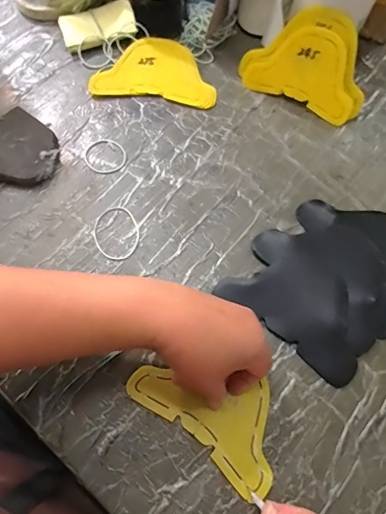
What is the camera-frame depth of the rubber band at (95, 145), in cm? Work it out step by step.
Opposite edges: (83, 156), (127, 156)
Actual size parallel to the image plane ≈ 5.0 cm
Size in the image = 127 − 83 = 44 px
Focal length ≈ 400 px
Distance from the camera = focal length × actual size ÷ size in the image = 400 × 5.0 ÷ 44 = 45.5 cm
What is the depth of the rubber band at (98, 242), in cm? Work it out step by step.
Opposite edges: (116, 206), (116, 261)
Actual size parallel to the image plane ≈ 5.8 cm
Size in the image = 261 − 206 = 55 px
Distance from the camera = focal length × actual size ÷ size in the image = 400 × 5.8 ÷ 55 = 42.2 cm
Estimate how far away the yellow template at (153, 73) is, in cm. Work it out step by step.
Opposite edges: (88, 80), (217, 96)
Actual size parallel to the image plane ≈ 16.1 cm
Size in the image = √((217 − 88)² + (96 − 80)²) = 130 px
Distance from the camera = focal length × actual size ÷ size in the image = 400 × 16.1 ÷ 130 = 49.5 cm
